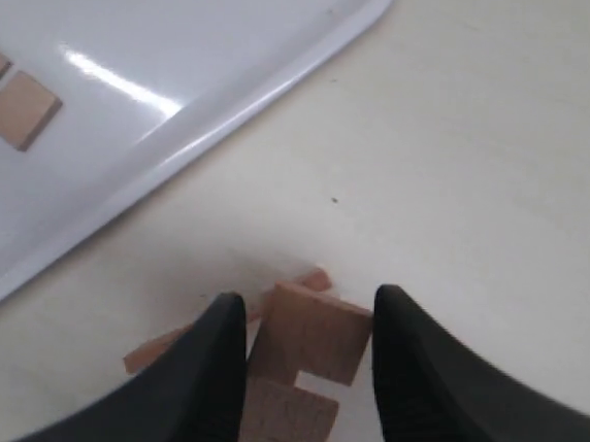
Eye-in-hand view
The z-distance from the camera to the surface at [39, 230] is 0.193 m.
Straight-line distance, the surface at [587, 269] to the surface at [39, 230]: 0.209 m.
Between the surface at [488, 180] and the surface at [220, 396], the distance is 0.147 m.
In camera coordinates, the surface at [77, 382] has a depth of 0.190 m.
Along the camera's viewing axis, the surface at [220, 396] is 0.090 m out.
